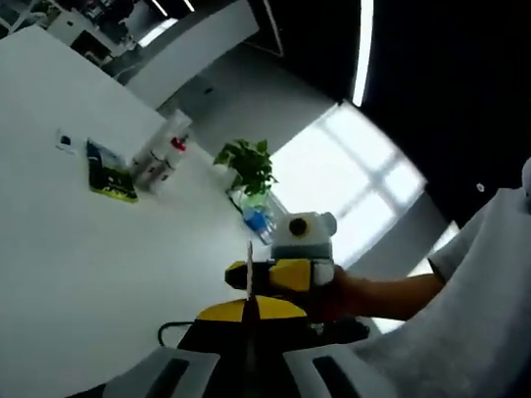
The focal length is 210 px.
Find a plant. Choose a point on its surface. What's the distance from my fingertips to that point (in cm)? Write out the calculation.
Where the fingertips would meet: at (244, 283), depth ≈ 12.4 cm
Plant: at (248, 158), depth ≈ 116.9 cm
Forward = object depth − fingertip depth = 116.9 − 12.4 = 104.5 cm
Right of the fingertips ≈ 0.1 cm
Down from the fingertips ≈ -30.6 cm
Total distance = √(forward² + right² + down²) = √(104.5² + 0.1² + (-30.6)²) = 108.9 cm
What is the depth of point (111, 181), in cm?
32.8
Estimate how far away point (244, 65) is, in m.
3.062
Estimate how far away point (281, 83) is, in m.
2.810
